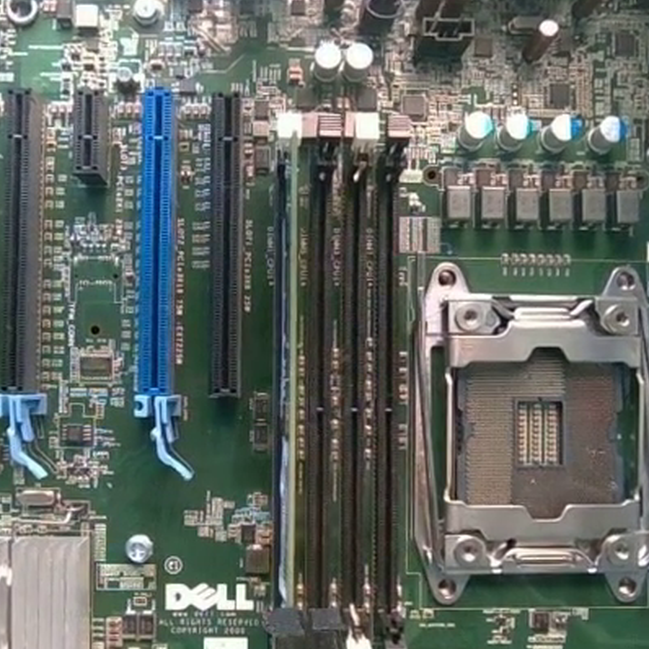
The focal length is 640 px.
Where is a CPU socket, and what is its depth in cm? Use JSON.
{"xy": [535, 431], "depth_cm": 19.6}
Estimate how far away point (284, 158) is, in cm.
18.6
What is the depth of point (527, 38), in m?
0.20
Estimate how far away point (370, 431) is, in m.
0.19
